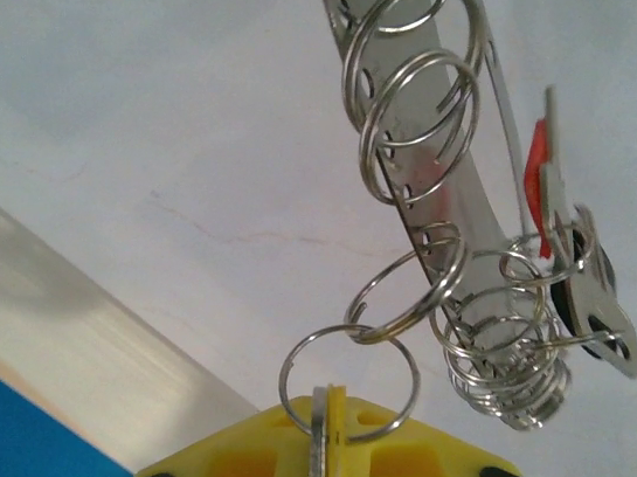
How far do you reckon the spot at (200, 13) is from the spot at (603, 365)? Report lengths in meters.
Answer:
0.297
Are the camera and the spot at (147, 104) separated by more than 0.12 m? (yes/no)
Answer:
Yes
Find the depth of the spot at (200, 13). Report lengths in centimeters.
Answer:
23.5
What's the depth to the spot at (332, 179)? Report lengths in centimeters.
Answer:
26.7
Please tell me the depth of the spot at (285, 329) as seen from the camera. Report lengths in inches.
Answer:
15.7
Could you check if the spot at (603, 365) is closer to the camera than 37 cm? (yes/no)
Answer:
Yes
